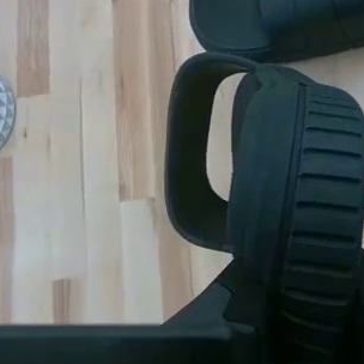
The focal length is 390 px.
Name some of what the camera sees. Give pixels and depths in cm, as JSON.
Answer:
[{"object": "ribbed sole", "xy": [301, 219], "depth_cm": 7.6}]

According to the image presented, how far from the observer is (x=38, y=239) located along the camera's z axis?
0.491 metres

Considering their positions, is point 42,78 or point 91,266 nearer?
point 91,266

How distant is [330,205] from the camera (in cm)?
7.5

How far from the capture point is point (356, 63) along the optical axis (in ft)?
0.809

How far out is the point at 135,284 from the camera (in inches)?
17.40

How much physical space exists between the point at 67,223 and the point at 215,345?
466 millimetres

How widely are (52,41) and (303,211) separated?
518mm

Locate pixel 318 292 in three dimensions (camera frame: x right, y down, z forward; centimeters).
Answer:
(2.7, 2.2, 7.4)

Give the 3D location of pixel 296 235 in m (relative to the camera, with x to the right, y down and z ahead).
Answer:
(0.023, 0.011, 0.076)

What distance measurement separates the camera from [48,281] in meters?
0.480

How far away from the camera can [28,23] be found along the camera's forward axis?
542 mm

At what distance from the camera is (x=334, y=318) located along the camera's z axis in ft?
0.239

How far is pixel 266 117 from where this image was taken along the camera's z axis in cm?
9.0

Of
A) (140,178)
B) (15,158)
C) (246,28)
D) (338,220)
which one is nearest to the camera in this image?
(338,220)

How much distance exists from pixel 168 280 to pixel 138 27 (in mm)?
302

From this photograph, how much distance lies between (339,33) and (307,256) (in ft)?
0.659

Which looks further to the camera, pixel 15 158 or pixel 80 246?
pixel 15 158
